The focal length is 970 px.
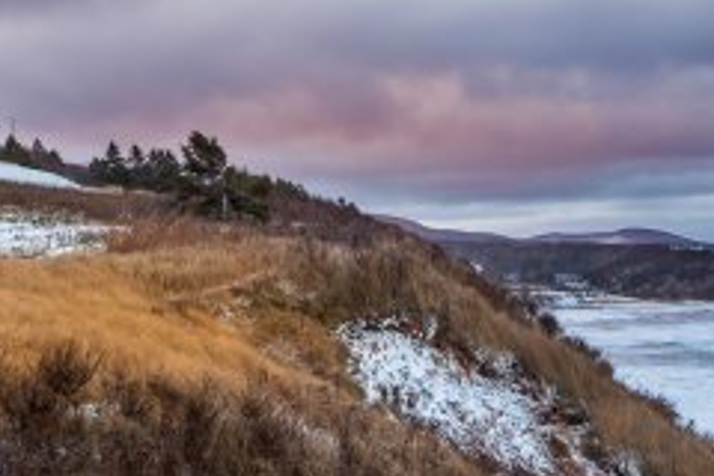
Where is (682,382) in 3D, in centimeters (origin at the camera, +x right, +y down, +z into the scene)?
(1403, 633, 4226)

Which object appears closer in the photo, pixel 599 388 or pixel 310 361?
pixel 310 361

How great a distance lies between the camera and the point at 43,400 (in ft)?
29.4

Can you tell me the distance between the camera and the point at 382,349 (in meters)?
16.7

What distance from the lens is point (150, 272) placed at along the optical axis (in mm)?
17550

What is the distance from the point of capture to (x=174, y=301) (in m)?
16.3

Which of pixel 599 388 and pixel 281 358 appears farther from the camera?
pixel 599 388

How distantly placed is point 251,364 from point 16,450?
642 cm

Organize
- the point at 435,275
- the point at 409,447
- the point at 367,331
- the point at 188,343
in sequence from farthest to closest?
1. the point at 435,275
2. the point at 367,331
3. the point at 188,343
4. the point at 409,447

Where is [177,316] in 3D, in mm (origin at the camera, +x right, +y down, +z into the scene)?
(-2915, 1298, 15529)

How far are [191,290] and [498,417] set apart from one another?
5.77 m

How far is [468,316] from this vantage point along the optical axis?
63.3 ft

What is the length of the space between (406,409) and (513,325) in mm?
6203

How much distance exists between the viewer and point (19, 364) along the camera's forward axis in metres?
10.1

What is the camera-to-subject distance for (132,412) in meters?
9.74

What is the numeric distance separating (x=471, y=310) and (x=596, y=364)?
4.54 m

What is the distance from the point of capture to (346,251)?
20.3 m

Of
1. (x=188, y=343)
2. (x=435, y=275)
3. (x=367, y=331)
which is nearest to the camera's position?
(x=188, y=343)

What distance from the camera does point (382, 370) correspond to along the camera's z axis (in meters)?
16.0

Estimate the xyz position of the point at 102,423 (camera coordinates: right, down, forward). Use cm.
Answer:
(-244, 179, 909)

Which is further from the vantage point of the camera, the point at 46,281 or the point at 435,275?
the point at 435,275

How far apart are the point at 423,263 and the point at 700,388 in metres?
22.9

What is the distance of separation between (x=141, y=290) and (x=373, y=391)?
4438mm
